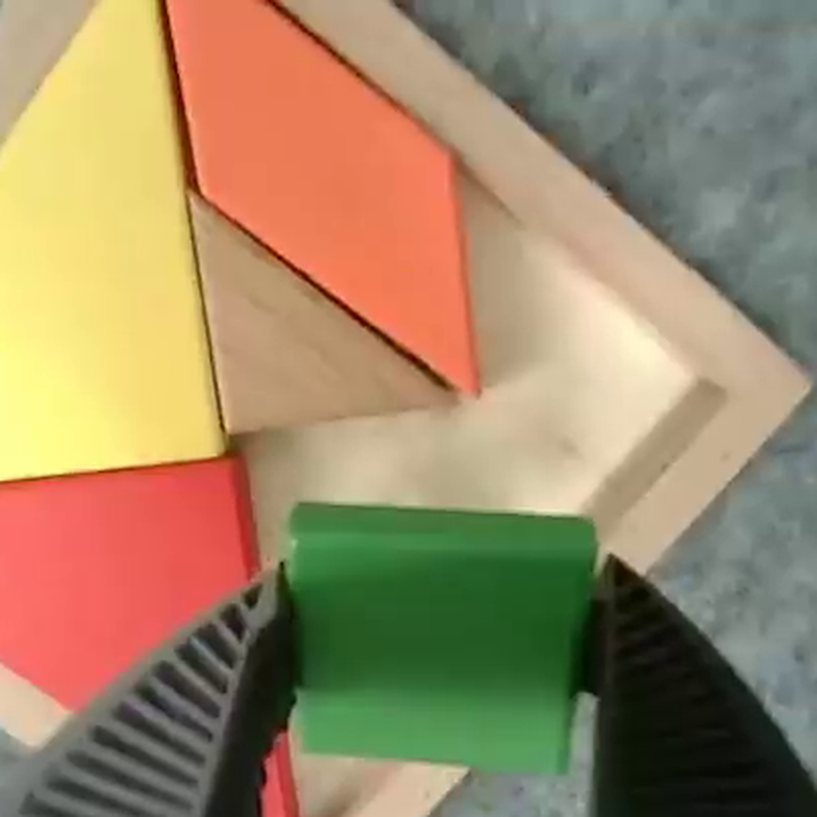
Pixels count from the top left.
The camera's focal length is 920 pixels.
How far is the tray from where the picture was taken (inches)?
Its depth is about 5.2 inches.
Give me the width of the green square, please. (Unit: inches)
1.4 inches
